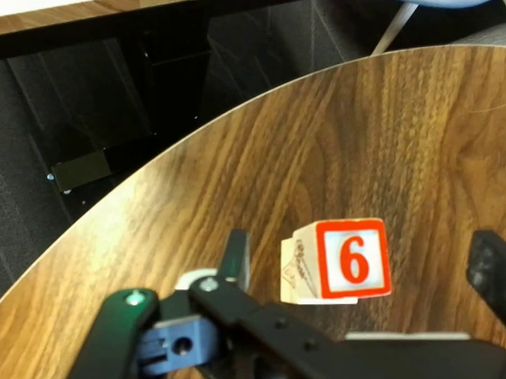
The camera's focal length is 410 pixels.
Q: What does the numbered block at pixel (335,261) measure across?
A: Approx. 3.1 cm
Q: From this vantage point, how far off is the numbered block at pixel (335,261)?
A: Approx. 15.6 cm
